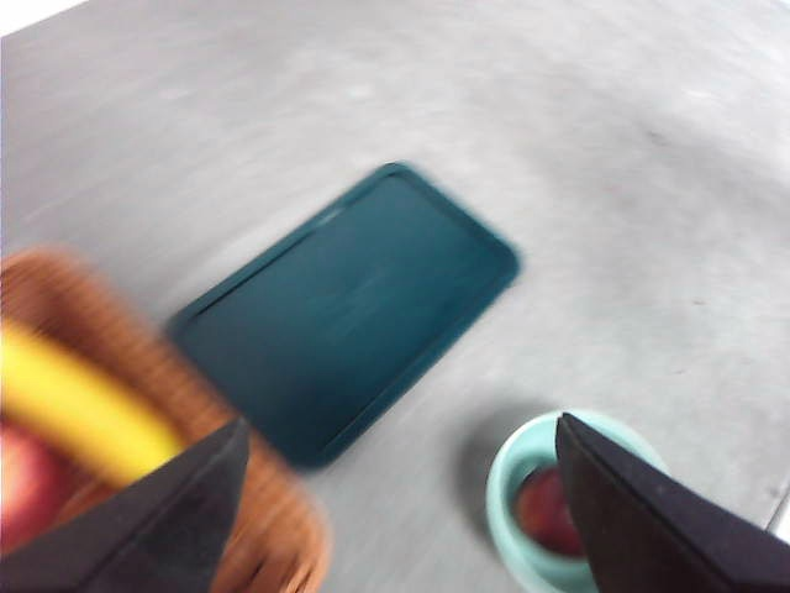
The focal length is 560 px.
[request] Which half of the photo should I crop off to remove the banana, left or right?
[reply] Left
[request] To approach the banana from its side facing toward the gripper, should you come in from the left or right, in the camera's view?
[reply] Right
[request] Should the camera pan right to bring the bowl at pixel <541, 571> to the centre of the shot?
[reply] Yes
